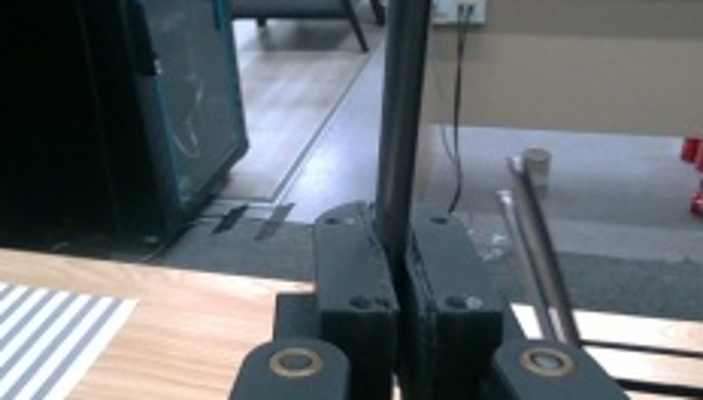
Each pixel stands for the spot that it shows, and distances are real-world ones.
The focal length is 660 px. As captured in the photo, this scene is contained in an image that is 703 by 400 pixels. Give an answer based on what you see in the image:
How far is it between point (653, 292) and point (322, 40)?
2.482 metres

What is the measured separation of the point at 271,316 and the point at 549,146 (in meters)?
1.964

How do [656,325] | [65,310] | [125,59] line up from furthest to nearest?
[125,59] > [65,310] > [656,325]

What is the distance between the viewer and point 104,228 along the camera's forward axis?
5.316ft

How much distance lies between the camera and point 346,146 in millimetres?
2418

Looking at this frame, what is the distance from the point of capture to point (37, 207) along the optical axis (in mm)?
1633

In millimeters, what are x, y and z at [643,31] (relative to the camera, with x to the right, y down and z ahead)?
(647, -372, 1489)

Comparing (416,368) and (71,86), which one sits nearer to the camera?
(416,368)

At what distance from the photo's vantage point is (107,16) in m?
1.429

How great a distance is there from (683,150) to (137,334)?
217.5cm

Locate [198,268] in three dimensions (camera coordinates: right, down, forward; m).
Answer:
(-0.415, 0.186, 1.769)

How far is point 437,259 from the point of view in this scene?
0.088 m

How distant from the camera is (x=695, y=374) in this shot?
46.5cm

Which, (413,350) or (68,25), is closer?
(413,350)

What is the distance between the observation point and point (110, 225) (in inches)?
63.54

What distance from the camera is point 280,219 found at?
6.503 feet

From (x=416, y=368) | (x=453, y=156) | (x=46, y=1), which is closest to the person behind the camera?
(x=416, y=368)

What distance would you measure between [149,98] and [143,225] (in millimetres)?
354

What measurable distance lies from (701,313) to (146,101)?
1388 millimetres

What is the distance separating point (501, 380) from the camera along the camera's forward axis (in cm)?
7.0

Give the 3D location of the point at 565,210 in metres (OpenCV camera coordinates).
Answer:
(0.627, 0.033, 1.959)

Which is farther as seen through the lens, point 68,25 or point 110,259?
point 110,259

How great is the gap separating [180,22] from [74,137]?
0.460m
